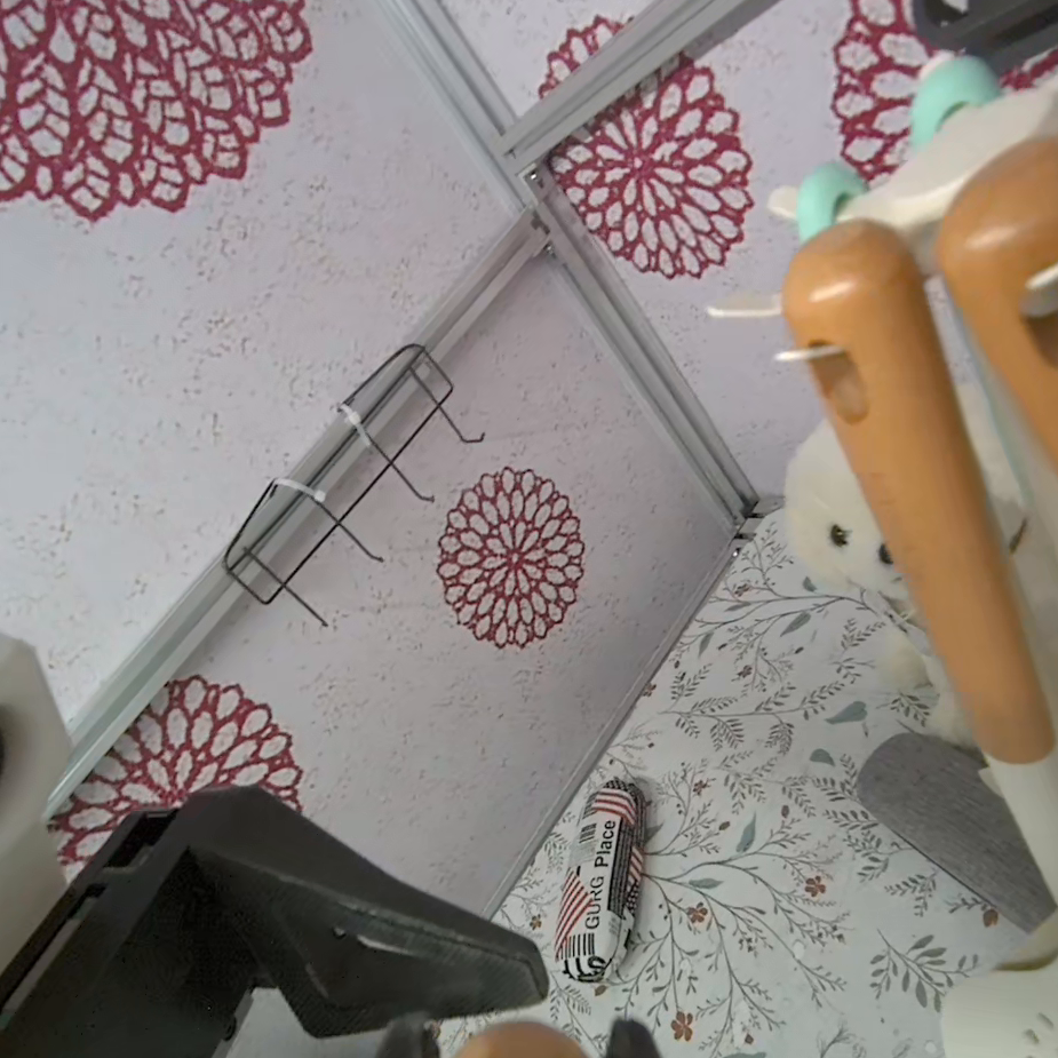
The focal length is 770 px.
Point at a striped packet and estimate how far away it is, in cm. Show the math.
Location: (604, 882)
Opposite edges: (582, 982), (625, 780)
Size in the image = sqrt((625 - 582)^2 + (982 - 780)^2) = 207 px
Actual size ≈ 15.8 cm
Distance = focal length * actual size / size in the image = 770 * 15.8 / 207 = 58.8 cm
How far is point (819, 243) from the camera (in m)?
0.125
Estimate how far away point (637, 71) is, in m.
0.552
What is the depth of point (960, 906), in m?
0.456
